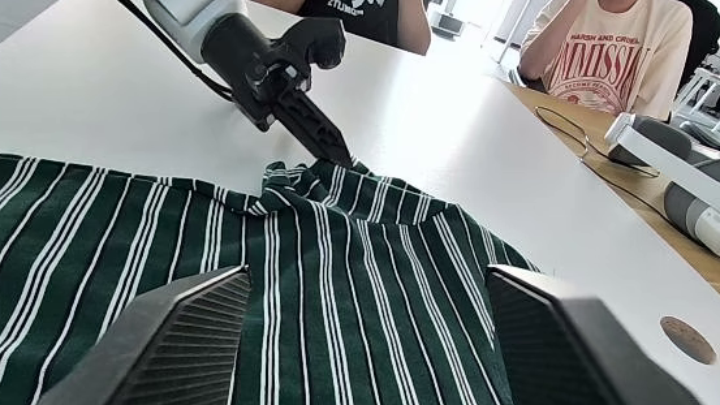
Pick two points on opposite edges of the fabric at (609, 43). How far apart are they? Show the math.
Physical size: about 29.2 cm
Endpoints: (569, 32), (682, 65)
Size in pixels = sqrt((682 - 569)^2 + (65 - 32)^2) = 118 px
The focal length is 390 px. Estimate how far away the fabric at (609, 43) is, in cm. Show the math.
Depth = focal length * physical size / size in pixels = 390 * 29.2 / 118 = 96.5 cm
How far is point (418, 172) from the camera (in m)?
0.40
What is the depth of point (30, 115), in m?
0.28
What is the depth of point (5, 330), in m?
0.17
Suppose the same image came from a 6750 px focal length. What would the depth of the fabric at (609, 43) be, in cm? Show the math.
Depth = focal length * physical size / size in pixels = 6750 * 29.2 / 118 = 1670.3 cm
